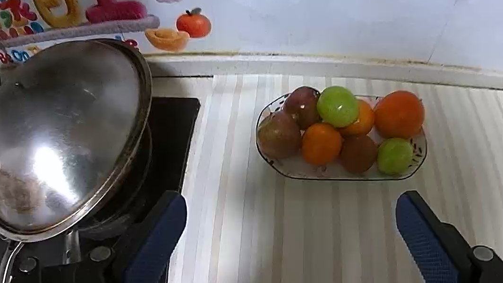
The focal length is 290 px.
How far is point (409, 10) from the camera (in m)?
0.430
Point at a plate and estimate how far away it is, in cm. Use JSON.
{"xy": [294, 167], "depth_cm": 41.7}
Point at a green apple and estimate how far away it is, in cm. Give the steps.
Pixel: (336, 104)
Edges: (319, 96), (357, 117)
Apparent span = √((357 - 319)² + (117 - 96)²) = 43 px
True span ≈ 6.1 cm
Depth = focal length × true span / apparent span = 290 × 6.1 / 43 = 41.1 cm
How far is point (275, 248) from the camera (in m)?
0.361
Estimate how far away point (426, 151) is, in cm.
42.5
